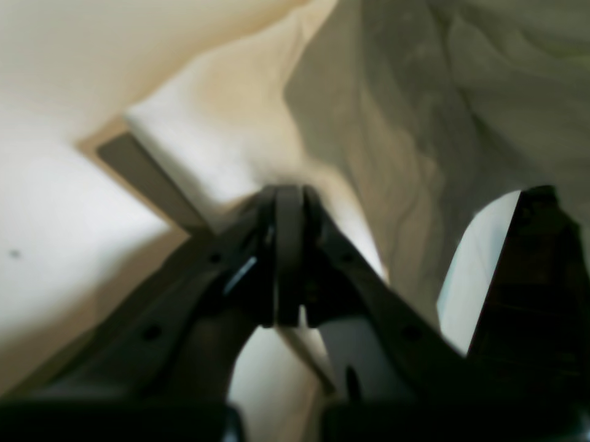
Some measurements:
Operator: How far does the camera sit from the spot at pixel (86, 66)?
Robot: about 3.7 inches
Operator: How far off is the spot at pixel (270, 76) from whoever took this picture?
Robot: about 5.0 inches
Operator: How far into the scene is the spot at pixel (359, 167), counting from the camera?
Robot: about 6.3 inches
Operator: Estimate depth: the spot at pixel (279, 26).
Robot: about 5.3 inches
